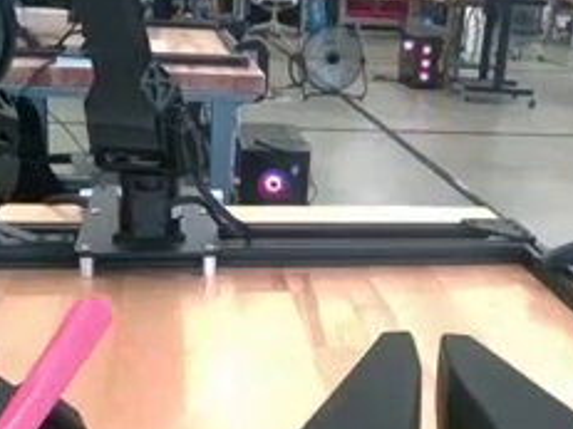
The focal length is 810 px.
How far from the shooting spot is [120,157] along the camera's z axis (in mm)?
710

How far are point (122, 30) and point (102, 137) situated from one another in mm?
103

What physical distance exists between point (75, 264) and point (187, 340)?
0.18 metres

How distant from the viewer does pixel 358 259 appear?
0.80 meters

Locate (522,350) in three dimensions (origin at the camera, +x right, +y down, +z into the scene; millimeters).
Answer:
(190, 109, 625)

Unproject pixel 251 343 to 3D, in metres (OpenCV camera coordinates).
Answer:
(-0.025, 0.099, 0.614)

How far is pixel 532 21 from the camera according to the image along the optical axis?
526.2cm

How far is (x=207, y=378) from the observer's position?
22.08 inches

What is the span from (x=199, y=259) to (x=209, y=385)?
0.22 meters

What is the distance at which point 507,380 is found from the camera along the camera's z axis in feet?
0.28

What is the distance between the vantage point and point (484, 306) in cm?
70.4

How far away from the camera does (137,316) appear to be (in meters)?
0.65

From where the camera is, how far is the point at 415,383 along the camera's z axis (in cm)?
8.5

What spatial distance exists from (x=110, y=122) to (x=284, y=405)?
11.66 inches

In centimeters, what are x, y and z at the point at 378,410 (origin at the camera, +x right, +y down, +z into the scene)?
(0.9, 1.9, 7.8)

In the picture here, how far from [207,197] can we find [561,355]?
0.36 m

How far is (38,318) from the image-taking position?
2.097 feet
